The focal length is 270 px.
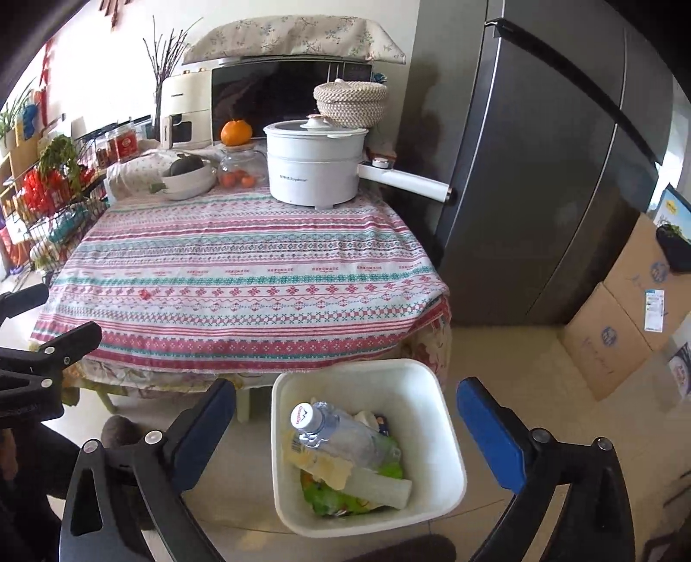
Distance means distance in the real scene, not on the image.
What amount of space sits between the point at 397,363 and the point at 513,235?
0.43 metres

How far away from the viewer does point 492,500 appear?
413 mm

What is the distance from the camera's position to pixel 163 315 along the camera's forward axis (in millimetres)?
307

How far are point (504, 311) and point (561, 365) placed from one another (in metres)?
0.33

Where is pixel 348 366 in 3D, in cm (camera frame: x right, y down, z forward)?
(0.2, 8.3, 34.9)

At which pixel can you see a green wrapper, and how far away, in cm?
[333, 501], 33.9 cm

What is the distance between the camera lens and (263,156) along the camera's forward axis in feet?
1.88

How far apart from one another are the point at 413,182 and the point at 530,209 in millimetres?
283

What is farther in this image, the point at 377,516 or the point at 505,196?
the point at 505,196

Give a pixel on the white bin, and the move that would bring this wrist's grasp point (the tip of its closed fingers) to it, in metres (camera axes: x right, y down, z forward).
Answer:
[448,437], offset (0.125, 0.129, 0.156)

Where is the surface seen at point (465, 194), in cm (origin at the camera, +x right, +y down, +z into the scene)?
(23.2, -21.5, 45.5)

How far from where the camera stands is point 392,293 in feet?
1.20

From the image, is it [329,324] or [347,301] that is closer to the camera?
[329,324]

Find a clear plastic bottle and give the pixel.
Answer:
(346, 437)

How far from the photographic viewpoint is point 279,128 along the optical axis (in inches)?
19.03

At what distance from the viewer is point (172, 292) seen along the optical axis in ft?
1.11

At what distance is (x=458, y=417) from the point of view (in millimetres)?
559

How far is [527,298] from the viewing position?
688mm

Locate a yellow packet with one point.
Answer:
(319, 467)

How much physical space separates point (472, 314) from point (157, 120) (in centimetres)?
130.9

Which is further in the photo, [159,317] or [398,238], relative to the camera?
[398,238]
